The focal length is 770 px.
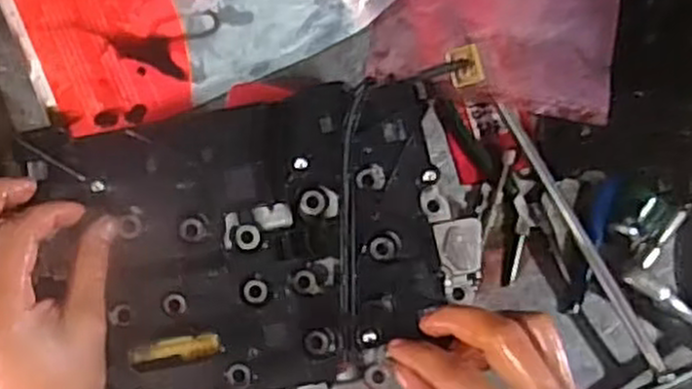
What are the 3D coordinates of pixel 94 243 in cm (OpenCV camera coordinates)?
(-13.7, 2.7, 40.4)

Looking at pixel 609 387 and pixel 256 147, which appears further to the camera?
pixel 609 387

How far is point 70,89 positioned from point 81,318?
22.6 cm

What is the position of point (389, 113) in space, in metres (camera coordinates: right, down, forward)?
(0.024, -0.047, 0.456)

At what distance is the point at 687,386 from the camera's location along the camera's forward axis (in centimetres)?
55.7

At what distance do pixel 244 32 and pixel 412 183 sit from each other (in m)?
0.20

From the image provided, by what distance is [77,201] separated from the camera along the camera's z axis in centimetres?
41.2

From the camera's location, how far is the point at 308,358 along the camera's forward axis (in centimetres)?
43.4

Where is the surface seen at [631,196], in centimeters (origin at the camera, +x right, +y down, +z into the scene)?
(19.7, 0.2, 58.1)

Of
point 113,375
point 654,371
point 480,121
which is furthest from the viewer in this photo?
point 480,121

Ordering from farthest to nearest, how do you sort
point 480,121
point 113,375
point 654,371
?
point 480,121 → point 654,371 → point 113,375

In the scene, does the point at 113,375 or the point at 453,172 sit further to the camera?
the point at 453,172

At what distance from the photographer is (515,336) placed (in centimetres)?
38.9

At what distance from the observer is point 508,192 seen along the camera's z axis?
583 mm

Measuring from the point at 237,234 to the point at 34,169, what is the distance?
123 millimetres

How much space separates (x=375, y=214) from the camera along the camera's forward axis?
0.44m

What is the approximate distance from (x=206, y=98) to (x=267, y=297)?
182 millimetres

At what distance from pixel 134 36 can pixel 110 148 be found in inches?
6.58

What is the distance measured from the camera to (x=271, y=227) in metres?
0.45

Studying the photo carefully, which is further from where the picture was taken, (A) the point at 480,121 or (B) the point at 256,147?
(A) the point at 480,121

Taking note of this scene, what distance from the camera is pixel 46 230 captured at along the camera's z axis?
0.38 meters

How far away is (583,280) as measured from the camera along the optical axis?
571 millimetres

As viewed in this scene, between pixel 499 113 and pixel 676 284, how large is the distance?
17.5 cm
